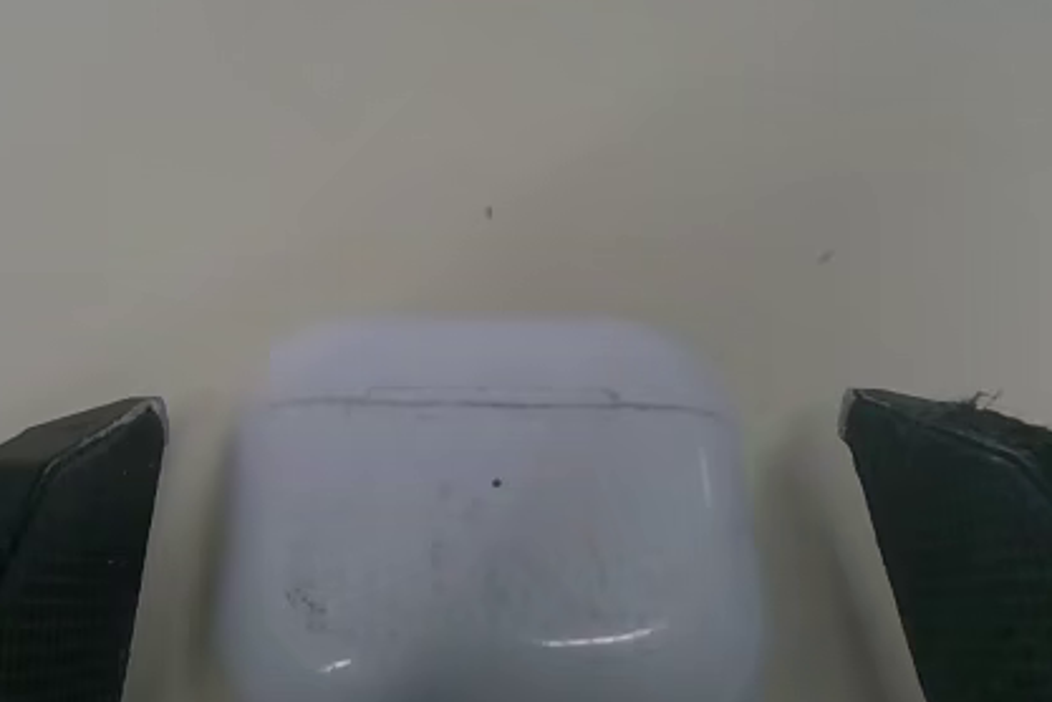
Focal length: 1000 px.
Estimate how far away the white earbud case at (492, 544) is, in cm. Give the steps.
Actual size ≈ 4.8 cm
Opposite edges: (223, 544), (753, 544)
Size in the image = 753 − 223 = 530 px
Depth = focal length × actual size / size in the image = 1000 × 4.8 / 530 = 9.1 cm
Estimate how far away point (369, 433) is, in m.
0.089
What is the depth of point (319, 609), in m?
0.082
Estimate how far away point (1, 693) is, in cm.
6.4
